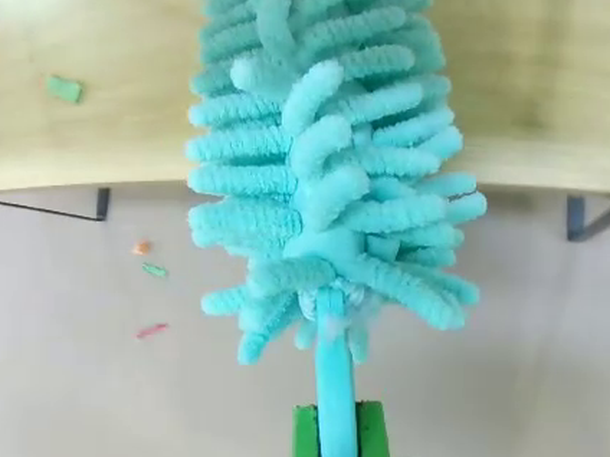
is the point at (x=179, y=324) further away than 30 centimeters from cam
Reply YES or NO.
YES
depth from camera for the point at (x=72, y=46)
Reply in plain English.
27.9 centimeters.
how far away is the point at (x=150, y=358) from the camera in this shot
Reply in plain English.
Roughly 42.8 centimeters from the viewpoint.
